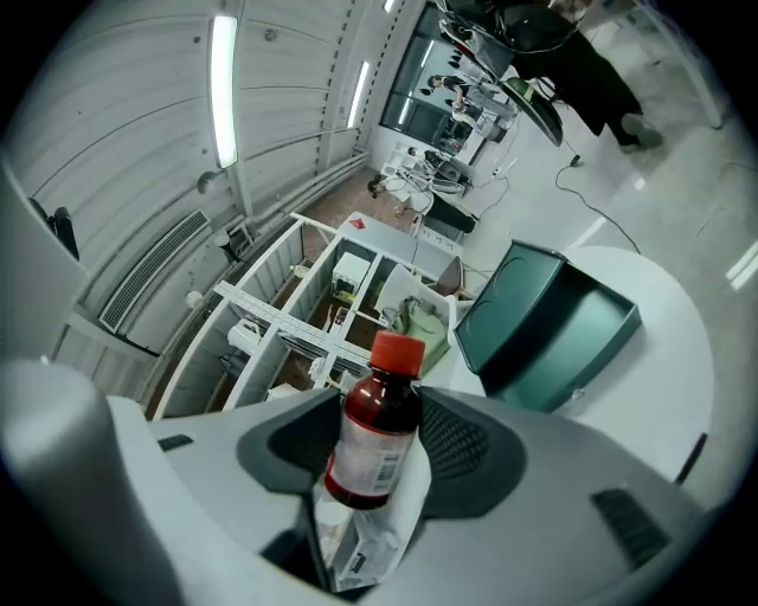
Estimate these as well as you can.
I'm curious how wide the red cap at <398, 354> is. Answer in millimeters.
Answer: approx. 20 millimeters
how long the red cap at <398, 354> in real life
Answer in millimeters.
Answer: approx. 29 millimeters
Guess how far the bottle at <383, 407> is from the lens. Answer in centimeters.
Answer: approx. 8.7 centimeters
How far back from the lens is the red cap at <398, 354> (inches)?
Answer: approx. 3.7 inches
